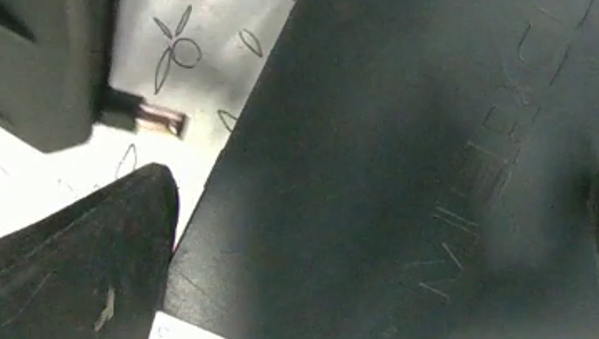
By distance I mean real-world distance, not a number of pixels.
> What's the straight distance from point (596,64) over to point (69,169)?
About 12.0 centimetres.
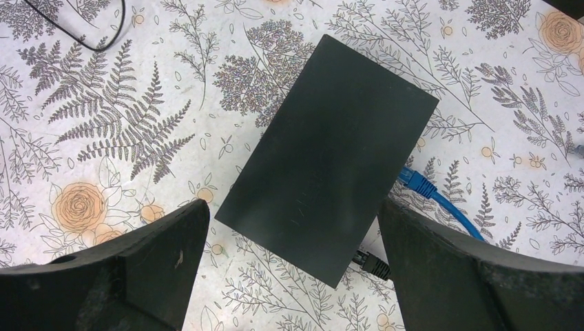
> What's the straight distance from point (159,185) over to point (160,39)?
About 12.0 centimetres.
